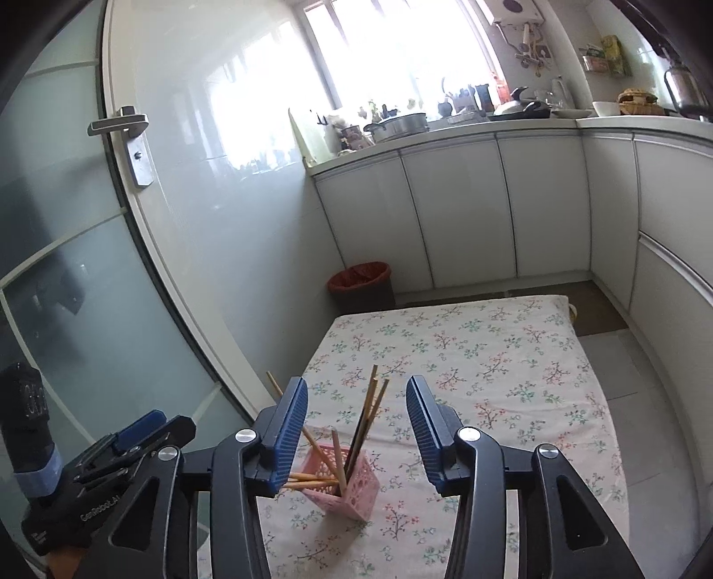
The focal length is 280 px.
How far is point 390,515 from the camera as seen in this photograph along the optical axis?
0.973 feet

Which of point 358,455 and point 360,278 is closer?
point 358,455

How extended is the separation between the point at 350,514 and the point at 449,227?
3.499ft

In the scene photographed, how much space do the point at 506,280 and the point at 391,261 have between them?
1.771 ft

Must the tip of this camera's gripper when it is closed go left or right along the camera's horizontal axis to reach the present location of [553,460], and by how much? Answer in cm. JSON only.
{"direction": "right", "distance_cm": 6.3}

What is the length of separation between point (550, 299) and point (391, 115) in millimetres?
989

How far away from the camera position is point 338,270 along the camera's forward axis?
1.25 meters

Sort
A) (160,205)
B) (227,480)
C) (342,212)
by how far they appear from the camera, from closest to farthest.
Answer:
(227,480), (160,205), (342,212)

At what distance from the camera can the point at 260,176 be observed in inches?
30.99

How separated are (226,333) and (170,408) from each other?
0.609 feet

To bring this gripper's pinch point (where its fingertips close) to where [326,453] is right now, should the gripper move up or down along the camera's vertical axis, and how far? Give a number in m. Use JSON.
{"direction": "down", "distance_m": 0.151}

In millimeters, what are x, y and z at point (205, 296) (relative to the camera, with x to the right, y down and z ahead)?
(-280, -32, 450)

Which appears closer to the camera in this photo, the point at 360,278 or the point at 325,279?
the point at 325,279

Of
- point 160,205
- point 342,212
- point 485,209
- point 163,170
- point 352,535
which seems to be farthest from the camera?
point 342,212

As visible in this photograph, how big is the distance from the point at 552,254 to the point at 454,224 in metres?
0.48

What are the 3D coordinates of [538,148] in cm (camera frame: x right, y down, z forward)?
(70.4, -64.6, 75.8)

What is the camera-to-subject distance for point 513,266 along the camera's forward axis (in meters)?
1.06

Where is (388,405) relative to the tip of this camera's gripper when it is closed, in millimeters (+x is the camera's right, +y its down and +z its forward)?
(54, 129, 345)

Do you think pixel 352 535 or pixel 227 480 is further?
pixel 352 535

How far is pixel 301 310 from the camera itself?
3.091ft

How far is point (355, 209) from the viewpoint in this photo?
3.734ft

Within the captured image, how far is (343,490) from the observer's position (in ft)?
0.86

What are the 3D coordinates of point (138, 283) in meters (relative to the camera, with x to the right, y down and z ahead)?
(-0.348, -0.048, 0.332)

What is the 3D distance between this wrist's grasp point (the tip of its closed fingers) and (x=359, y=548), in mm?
301

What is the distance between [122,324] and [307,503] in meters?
0.39

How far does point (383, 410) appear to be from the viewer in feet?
1.54

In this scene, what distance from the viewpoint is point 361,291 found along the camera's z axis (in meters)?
1.01
